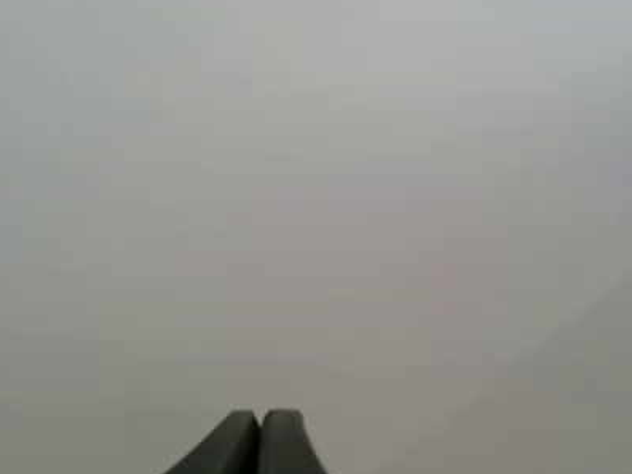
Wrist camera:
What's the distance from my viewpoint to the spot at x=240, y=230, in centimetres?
37.8 cm
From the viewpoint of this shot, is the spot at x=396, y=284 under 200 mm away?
nope
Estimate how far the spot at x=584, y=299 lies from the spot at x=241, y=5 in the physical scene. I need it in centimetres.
27.1 cm
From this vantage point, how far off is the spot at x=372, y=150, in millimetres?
373 mm
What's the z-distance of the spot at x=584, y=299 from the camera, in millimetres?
377 mm
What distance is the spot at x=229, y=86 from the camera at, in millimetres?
371 mm
